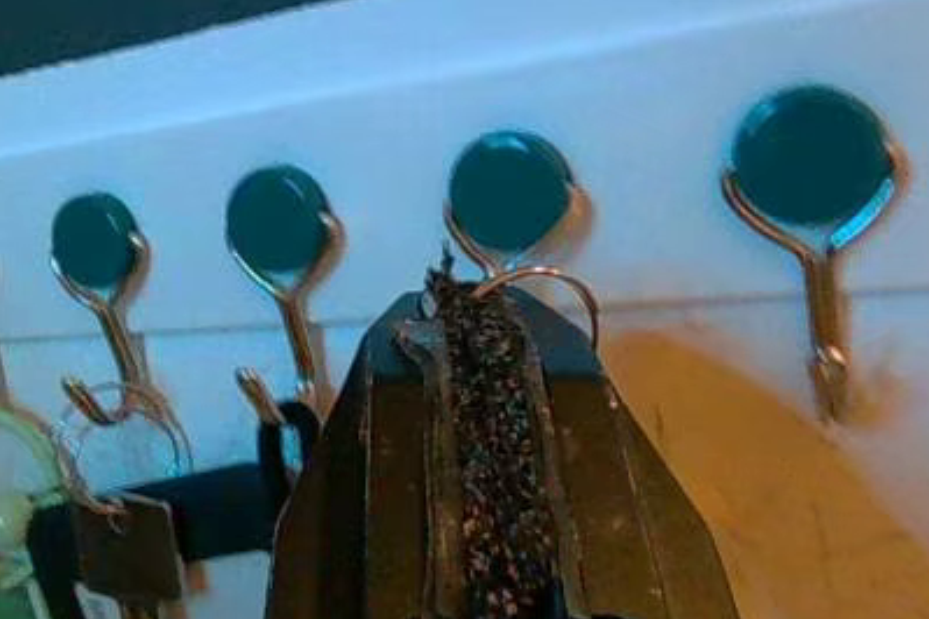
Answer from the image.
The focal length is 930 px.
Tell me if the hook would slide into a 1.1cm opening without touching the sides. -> no
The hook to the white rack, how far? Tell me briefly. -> My estimate is 6.2cm.
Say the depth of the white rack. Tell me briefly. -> Somewhere near 11.6cm.
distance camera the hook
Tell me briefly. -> 14.1cm or so.
